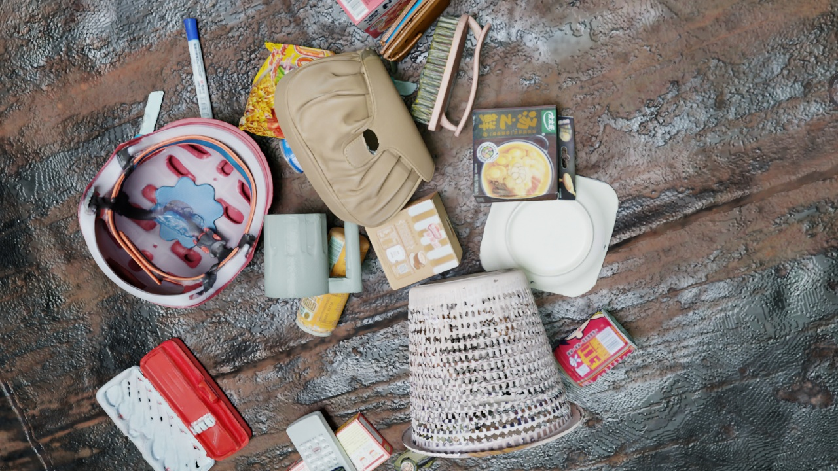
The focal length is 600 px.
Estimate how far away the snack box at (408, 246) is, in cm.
79.1
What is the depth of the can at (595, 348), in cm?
79.5
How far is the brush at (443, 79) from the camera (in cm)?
75.0
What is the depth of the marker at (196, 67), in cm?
81.5
